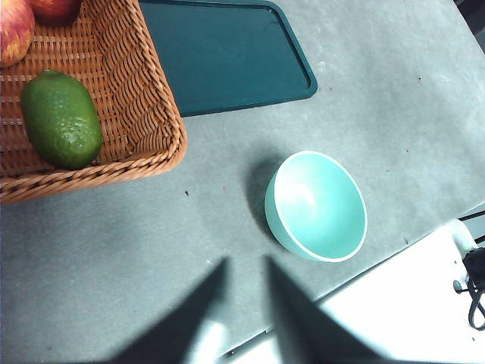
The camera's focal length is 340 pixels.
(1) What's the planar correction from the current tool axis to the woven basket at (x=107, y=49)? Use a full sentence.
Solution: It's 5.6 inches left and 2.9 inches up in the gripper's frame.
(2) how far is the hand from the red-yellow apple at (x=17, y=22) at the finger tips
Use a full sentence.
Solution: The distance separating the red-yellow apple at (x=17, y=22) from the fingertips is 10.7 inches.
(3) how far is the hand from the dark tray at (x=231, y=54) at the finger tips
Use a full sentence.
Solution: The distance separating the dark tray at (x=231, y=54) from the fingertips is 14.9 inches.
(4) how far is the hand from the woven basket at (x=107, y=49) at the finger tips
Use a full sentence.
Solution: The distance separating the woven basket at (x=107, y=49) from the fingertips is 12.1 inches.
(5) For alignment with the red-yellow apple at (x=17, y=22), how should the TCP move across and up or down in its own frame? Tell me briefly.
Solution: Move the gripper 7.0 inches left and 3.7 inches up.
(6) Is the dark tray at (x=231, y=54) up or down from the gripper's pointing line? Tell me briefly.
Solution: Move the gripper up.
